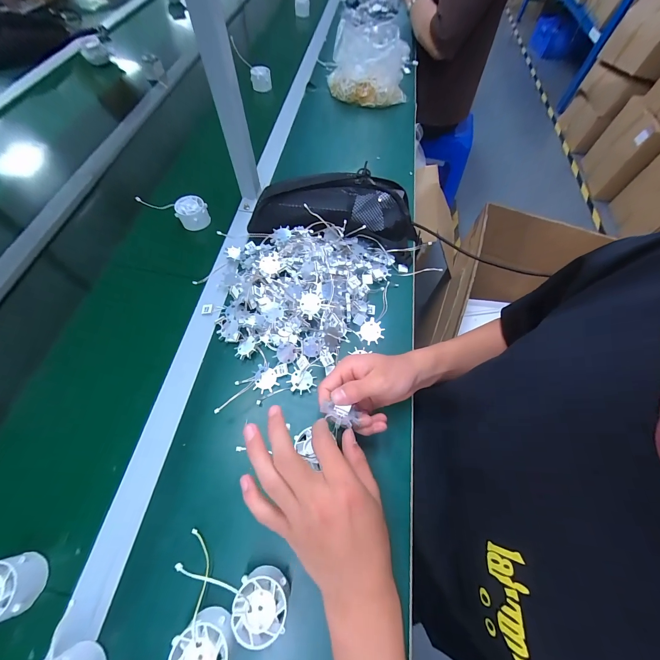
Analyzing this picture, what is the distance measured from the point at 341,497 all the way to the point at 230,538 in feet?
0.601

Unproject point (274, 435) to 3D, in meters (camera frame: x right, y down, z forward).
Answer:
(-0.046, 0.087, 0.237)

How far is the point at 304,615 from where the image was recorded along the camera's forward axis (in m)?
0.288

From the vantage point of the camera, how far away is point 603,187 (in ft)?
5.219

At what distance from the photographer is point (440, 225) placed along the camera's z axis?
1580 mm

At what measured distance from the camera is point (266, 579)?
0.899 feet

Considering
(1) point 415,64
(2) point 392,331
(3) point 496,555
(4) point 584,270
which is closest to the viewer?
(3) point 496,555

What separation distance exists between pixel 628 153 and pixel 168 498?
2384 mm

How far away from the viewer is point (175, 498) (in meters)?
0.325

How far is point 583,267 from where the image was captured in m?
0.268

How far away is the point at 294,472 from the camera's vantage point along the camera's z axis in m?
0.222

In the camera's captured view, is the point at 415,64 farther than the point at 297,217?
Yes

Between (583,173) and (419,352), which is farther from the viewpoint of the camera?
(583,173)

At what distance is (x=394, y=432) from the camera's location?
1.185ft

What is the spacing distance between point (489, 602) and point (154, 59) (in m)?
1.179

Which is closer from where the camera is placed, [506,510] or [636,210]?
[506,510]

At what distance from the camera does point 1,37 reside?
0.725 meters

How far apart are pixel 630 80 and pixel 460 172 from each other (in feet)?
4.257

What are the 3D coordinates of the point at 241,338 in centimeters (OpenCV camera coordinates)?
(-12.7, 1.3, 40.9)

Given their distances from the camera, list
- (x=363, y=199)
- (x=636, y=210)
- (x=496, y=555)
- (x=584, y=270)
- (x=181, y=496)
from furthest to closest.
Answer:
1. (x=636, y=210)
2. (x=363, y=199)
3. (x=181, y=496)
4. (x=584, y=270)
5. (x=496, y=555)

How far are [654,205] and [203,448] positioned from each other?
93.28 inches

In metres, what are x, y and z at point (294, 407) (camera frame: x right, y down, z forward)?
(-0.048, 0.104, 0.382)

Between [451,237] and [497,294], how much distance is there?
652 millimetres
